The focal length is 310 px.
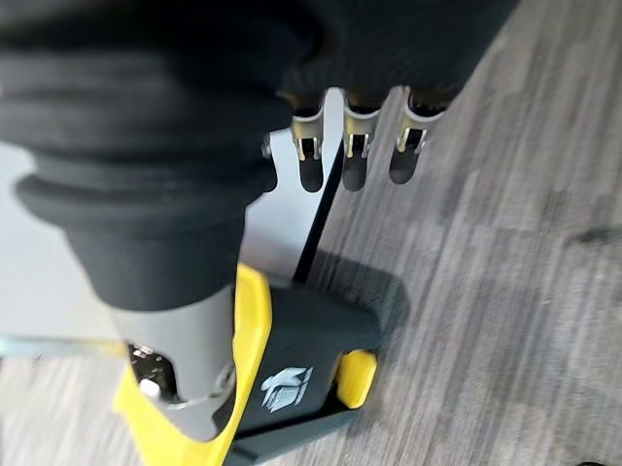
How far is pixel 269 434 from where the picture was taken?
0.439 metres

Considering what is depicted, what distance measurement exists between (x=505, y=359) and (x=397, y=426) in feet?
0.789

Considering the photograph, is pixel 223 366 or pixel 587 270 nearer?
pixel 223 366

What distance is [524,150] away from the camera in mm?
588

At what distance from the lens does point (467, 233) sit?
615 millimetres

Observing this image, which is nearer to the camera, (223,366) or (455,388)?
(223,366)

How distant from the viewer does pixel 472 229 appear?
61.1 centimetres

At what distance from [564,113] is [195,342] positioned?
0.767m

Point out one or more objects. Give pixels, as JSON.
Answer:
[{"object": "can", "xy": [292, 380]}]

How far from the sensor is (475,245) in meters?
0.601

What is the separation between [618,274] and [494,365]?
23.5 centimetres

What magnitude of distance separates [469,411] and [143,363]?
2.093ft

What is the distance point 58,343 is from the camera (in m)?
0.484

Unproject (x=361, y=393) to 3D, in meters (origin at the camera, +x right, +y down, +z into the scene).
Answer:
(0.131, 0.303, 0.628)

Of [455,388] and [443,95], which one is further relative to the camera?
[455,388]

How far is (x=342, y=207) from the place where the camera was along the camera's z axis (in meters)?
0.830

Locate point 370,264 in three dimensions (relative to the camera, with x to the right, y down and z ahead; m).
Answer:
(0.177, 0.041, 0.731)

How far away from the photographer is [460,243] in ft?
2.032
